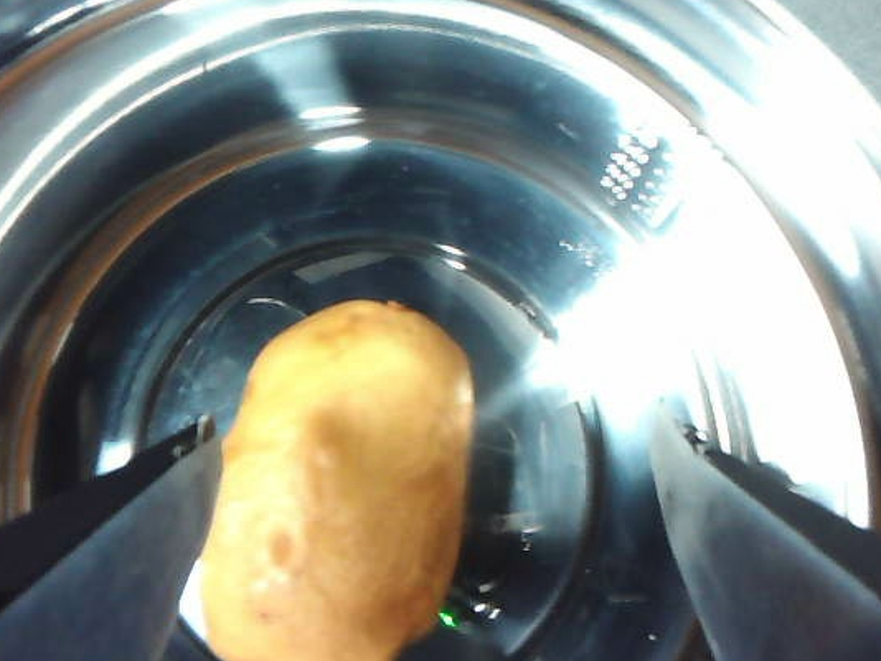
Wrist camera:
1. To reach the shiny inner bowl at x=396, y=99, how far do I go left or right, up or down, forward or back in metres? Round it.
left by 0.01 m, then up by 0.05 m, then forward by 0.08 m
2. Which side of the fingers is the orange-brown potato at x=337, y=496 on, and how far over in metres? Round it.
left by 0.02 m
